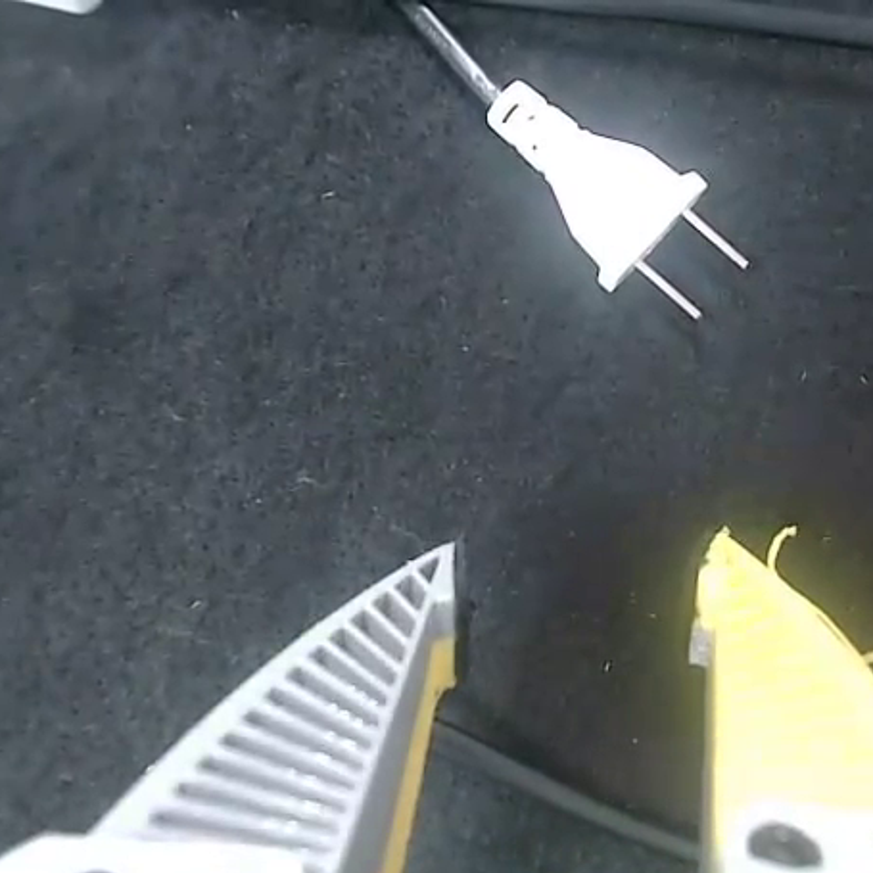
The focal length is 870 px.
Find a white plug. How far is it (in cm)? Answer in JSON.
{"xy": [622, 200], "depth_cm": 16.7}
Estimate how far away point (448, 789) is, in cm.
15.7
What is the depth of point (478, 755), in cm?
15.8
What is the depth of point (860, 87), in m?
0.18
